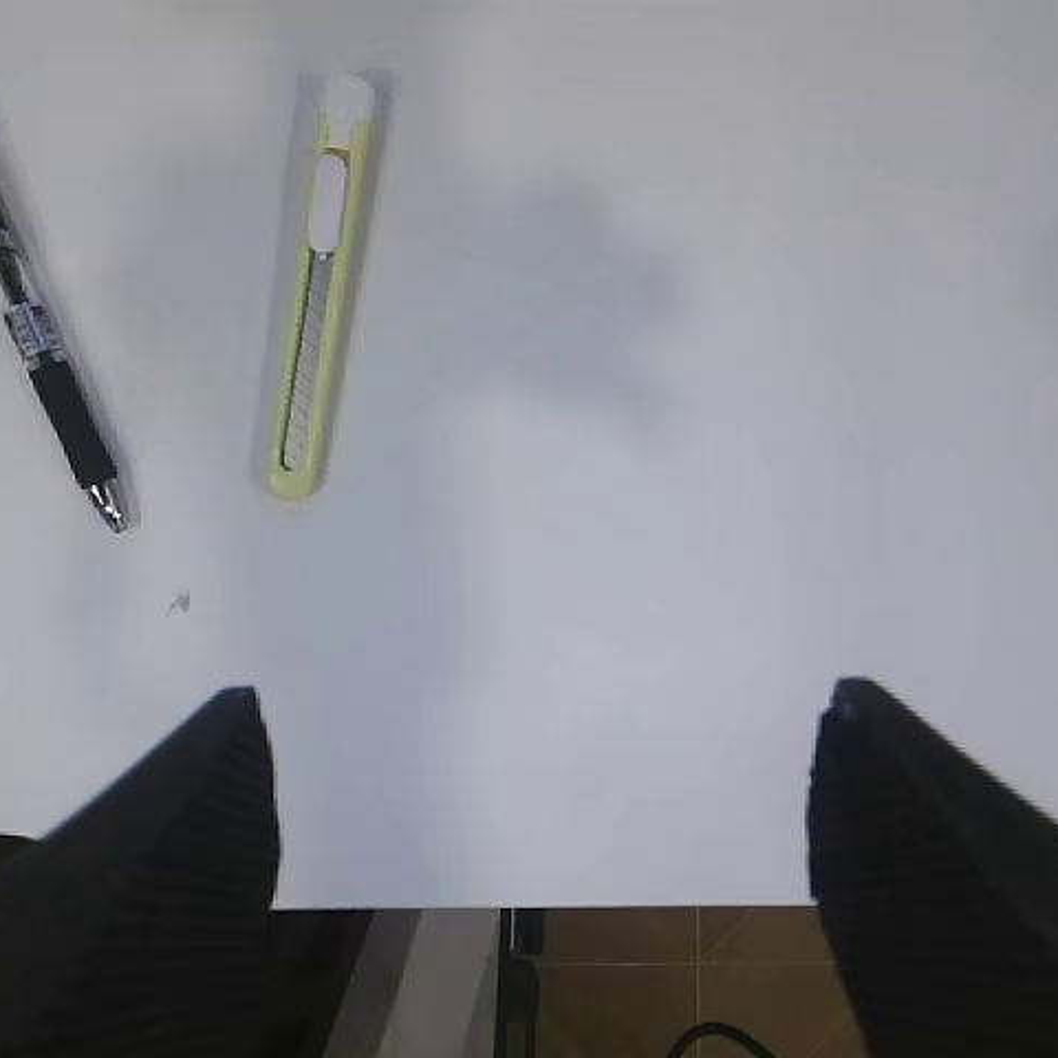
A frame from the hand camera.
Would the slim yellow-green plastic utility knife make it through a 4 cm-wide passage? Yes.
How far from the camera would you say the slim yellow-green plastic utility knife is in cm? Around 32.5 cm.
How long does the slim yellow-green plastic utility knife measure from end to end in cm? Around 12.7 cm.
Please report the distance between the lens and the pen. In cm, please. Around 32.1 cm.
